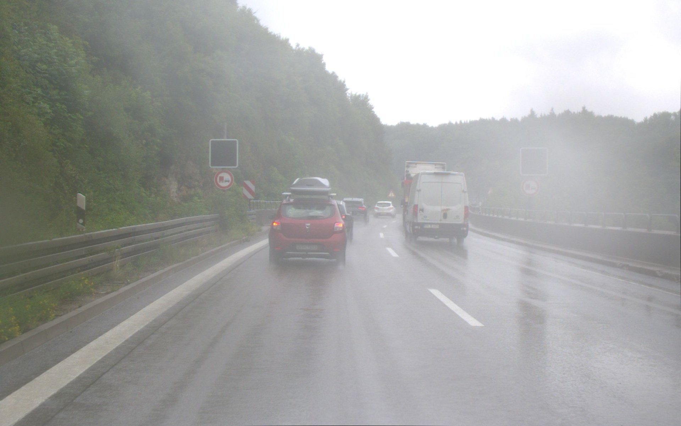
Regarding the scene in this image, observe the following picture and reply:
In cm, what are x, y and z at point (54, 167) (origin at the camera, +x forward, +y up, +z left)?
(2659, 89, 622)

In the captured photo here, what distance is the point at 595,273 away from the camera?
156 ft

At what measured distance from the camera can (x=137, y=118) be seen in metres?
38.5

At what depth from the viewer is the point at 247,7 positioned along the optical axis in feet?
152

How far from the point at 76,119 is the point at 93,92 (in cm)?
127

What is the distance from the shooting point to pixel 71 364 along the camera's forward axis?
10.9 m

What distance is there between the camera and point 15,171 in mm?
21315

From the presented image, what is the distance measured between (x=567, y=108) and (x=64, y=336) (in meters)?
37.3

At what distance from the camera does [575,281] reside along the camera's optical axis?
4749 centimetres

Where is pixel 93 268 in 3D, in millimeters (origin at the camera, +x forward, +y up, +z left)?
(18078, -877, 3644)

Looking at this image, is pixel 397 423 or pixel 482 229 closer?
pixel 397 423

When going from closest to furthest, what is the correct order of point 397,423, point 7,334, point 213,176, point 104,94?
point 397,423 → point 7,334 → point 104,94 → point 213,176

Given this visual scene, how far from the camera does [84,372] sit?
1054 cm

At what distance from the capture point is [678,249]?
87.0 ft

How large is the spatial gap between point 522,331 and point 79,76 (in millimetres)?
22405

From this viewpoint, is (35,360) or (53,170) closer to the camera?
(35,360)

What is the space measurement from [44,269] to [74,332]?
2.51 meters

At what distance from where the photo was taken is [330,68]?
4669 cm

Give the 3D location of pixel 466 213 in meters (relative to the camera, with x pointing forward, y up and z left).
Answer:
(41.56, -0.18, -4.39)

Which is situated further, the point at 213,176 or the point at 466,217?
the point at 213,176

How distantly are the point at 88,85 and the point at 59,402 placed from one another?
83.3ft

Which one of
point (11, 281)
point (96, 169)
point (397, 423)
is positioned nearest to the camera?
point (397, 423)

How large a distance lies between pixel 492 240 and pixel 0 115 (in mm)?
29270
